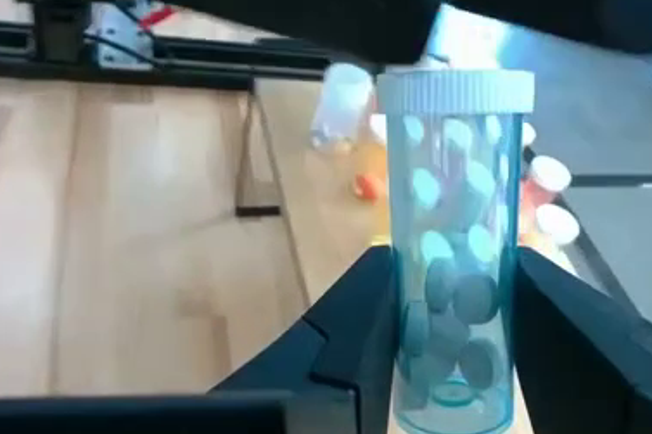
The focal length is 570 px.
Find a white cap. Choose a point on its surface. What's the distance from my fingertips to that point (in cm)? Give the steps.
Where the fingertips would meet: at (465, 276), depth: about 10.9 cm
White cap: at (557, 222), depth: about 33.9 cm
Forward = object depth - fingertip depth = 33.9 - 10.9 = 23.0 cm
Right of the fingertips: about 7.8 cm
Down from the fingertips: about 0.7 cm
Distance = sqrt(forward^2 + right^2 + down^2) = sqrt(23.0^2 + 7.8^2 + 0.7^2) = 24.3 cm
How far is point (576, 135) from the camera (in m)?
2.493
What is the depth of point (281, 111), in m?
0.428
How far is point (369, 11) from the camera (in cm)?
6.6
